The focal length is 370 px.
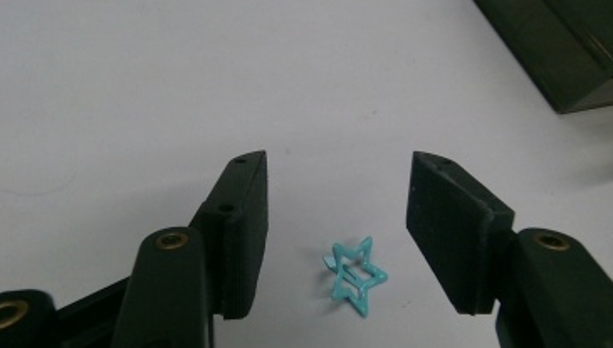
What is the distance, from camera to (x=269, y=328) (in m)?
0.12

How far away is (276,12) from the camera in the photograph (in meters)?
0.21

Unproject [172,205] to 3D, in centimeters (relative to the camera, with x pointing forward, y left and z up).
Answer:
(13.8, 5.1, -1.2)

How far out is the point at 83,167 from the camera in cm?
13.7

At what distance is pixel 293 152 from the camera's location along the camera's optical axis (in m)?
0.16

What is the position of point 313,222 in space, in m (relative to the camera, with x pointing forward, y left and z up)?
(0.149, -0.003, -0.020)

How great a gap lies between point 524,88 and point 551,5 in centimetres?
5.0

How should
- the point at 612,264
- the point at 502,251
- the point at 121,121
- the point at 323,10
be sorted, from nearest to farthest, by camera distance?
the point at 502,251 < the point at 121,121 < the point at 612,264 < the point at 323,10

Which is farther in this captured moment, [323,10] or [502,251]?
[323,10]

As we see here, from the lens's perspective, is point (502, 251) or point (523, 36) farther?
point (523, 36)

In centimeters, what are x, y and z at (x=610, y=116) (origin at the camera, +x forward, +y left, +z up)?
(24.1, -20.6, 3.9)

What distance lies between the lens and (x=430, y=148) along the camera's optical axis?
0.18 meters

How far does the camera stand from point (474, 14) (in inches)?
10.30

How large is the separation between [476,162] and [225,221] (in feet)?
0.51

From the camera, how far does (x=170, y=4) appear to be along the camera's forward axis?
190 mm

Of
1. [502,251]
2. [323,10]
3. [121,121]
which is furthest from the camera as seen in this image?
[323,10]

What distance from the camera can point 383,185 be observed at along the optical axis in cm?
16.7

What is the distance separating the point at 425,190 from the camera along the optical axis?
3.84 inches

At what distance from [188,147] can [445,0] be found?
0.22 metres

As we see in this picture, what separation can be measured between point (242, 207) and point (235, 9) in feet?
0.52

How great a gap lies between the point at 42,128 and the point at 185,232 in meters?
0.11

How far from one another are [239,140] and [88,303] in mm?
102

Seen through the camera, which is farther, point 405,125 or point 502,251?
point 405,125
